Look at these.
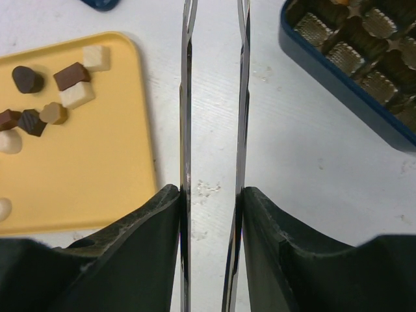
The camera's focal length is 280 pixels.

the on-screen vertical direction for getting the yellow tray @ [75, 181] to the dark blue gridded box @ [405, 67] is up
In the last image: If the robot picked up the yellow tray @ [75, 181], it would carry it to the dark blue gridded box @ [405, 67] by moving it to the right in the frame.
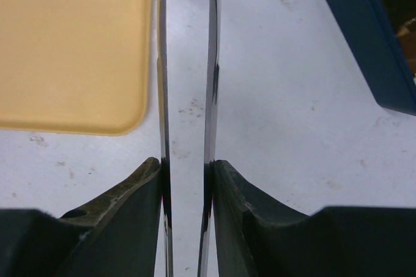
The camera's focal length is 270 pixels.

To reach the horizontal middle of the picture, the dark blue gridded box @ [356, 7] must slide left.
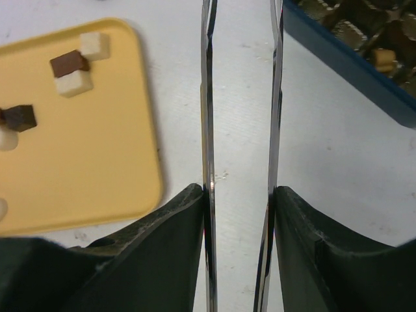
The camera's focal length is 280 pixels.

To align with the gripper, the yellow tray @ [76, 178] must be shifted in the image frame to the right.
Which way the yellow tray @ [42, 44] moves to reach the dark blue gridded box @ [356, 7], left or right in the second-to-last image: right.
